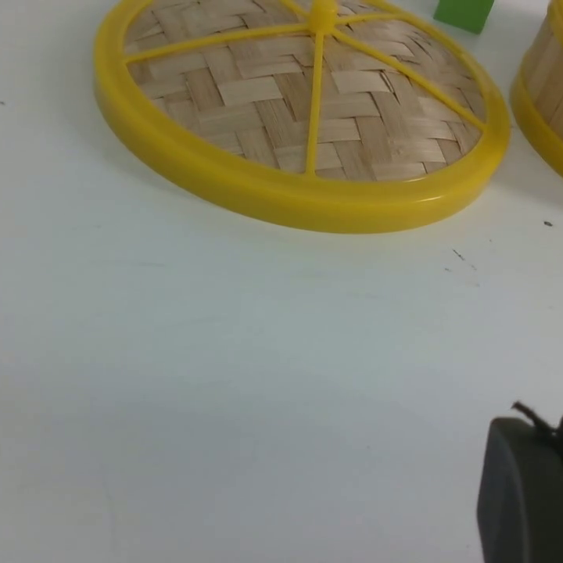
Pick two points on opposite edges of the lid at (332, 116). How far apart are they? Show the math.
Real size ≈ 21.3 cm
Opposite edges: (103, 116), (508, 116)
Size in the image = 508 − 103 = 405 px
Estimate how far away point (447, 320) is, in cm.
28.8
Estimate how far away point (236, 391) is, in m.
0.24
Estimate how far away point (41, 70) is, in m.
0.36
